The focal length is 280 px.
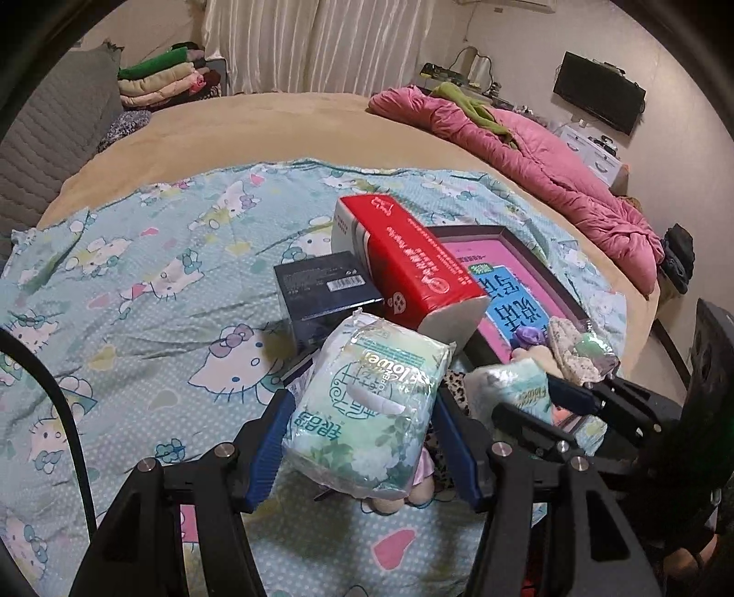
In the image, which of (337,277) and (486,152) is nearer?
(337,277)

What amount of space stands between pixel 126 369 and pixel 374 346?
241mm

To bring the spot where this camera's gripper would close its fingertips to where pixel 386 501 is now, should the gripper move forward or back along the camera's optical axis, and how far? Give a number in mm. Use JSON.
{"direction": "forward", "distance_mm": 38}

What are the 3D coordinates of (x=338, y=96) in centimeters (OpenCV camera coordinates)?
(-14.3, -125.4, 120.6)

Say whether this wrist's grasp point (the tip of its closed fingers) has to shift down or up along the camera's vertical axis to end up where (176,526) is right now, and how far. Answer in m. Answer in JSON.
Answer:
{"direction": "down", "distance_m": 0.027}

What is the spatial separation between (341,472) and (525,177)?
0.944m

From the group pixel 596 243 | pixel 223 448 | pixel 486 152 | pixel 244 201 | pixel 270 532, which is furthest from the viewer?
pixel 486 152

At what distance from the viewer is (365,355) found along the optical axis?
117 mm

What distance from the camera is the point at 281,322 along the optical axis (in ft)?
0.894

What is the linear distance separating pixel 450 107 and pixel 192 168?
3.015 ft

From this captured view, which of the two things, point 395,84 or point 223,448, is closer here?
point 223,448

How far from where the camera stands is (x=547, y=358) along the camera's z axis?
0.791ft

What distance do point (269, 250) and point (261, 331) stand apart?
124mm

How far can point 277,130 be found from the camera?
2.086ft

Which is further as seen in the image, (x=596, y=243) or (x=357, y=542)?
(x=596, y=243)

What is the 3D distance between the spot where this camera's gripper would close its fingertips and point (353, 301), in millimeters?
97

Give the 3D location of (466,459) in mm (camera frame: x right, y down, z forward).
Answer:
(31, 42, 73)

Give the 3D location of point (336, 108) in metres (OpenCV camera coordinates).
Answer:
(-0.119, -0.912, 0.954)

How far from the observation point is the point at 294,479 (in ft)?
0.580

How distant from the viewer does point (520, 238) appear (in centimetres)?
45.7

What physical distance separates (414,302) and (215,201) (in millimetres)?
363

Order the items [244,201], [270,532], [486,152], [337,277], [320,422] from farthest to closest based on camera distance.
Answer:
1. [486,152]
2. [244,201]
3. [337,277]
4. [270,532]
5. [320,422]

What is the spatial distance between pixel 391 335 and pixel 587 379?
0.838 feet

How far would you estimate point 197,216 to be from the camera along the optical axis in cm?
34.5

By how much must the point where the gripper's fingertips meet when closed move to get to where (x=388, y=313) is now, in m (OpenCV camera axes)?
(0.020, -0.040, 0.095)

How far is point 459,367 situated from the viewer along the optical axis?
0.269m

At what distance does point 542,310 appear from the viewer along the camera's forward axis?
348mm
